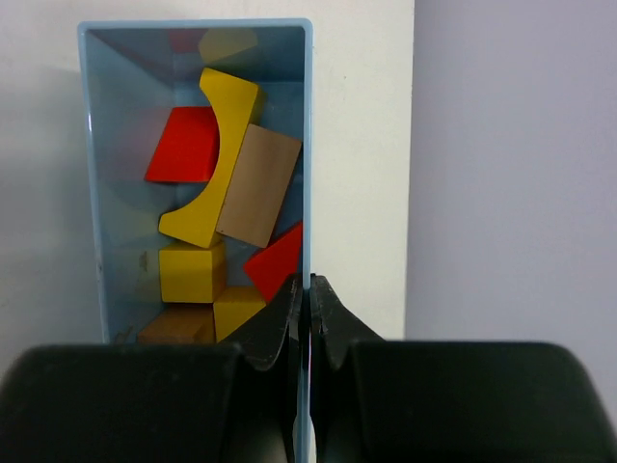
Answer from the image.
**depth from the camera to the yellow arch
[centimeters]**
16.6 cm

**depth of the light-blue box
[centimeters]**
12.8 cm

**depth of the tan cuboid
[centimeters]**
16.7 cm

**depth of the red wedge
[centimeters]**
16.6 cm

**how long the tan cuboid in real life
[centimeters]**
5.0 cm

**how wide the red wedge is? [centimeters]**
2.6 cm

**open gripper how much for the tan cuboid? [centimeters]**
2.4 cm

